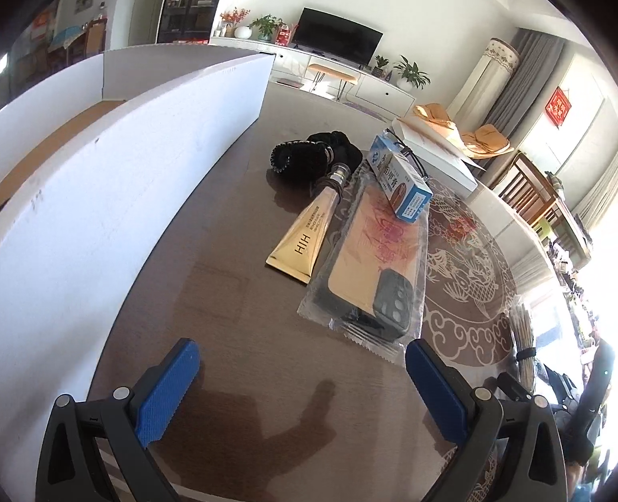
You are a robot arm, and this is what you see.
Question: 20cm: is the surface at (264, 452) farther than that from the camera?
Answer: no

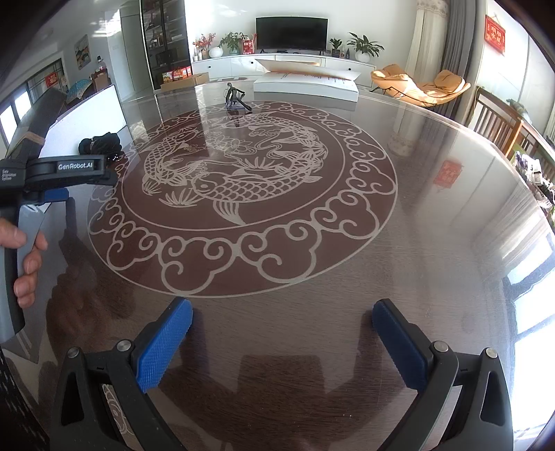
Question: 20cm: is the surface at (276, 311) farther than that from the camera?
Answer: no

